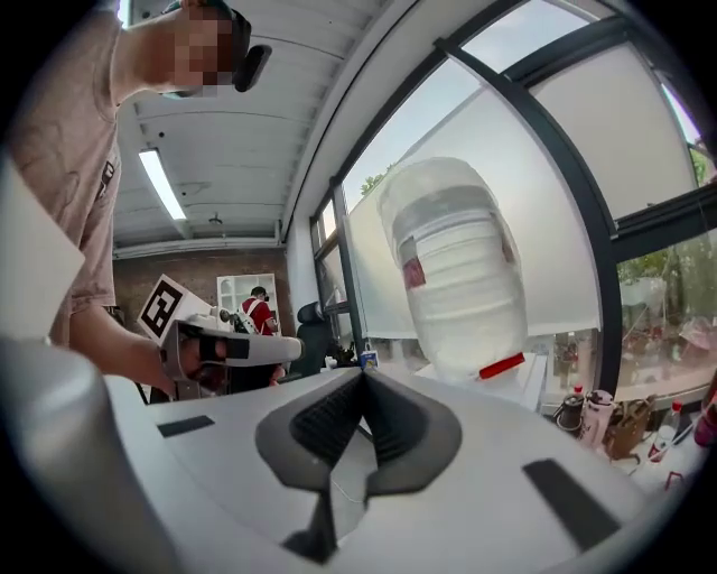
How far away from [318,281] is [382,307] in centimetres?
135.2

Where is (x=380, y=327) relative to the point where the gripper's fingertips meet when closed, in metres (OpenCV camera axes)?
(0.153, 0.311, 1.309)

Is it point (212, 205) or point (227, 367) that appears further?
point (212, 205)

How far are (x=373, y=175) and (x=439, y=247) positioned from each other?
135.8 centimetres

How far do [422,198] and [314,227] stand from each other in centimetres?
248.3

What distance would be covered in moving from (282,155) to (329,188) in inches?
27.22

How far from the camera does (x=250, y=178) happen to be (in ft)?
5.687

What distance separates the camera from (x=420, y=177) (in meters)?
0.299

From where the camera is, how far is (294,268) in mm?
2573

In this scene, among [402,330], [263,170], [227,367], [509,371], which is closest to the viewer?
[227,367]

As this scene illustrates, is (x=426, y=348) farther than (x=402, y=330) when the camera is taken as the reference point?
No

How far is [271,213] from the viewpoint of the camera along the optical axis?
2.600 metres

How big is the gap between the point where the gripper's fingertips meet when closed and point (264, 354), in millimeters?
97

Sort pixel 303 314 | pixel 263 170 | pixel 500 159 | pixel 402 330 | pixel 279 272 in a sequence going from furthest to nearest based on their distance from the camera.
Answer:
pixel 279 272
pixel 263 170
pixel 303 314
pixel 402 330
pixel 500 159

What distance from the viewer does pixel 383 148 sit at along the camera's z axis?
1.168 meters

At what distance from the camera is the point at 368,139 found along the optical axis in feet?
4.151

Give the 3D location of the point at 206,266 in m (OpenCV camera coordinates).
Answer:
(-2.824, -0.342, 2.418)

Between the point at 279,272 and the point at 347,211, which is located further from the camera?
the point at 279,272

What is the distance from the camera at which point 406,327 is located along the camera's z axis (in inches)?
45.67

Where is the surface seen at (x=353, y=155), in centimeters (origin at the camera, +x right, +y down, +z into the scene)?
(-9.8, -130.8, 146.5)

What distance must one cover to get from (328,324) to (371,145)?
5.302 feet

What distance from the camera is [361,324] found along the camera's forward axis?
1.585 m

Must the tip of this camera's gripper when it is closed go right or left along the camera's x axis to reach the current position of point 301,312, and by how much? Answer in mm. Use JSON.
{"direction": "left", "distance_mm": 542}

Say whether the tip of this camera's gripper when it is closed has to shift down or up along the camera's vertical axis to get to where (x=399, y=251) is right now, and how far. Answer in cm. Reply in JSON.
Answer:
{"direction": "up", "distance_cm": 12.8}

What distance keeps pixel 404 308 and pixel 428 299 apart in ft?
2.880

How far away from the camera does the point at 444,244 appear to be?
0.274 m

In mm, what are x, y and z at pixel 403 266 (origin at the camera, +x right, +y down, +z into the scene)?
(89, -42, 365)
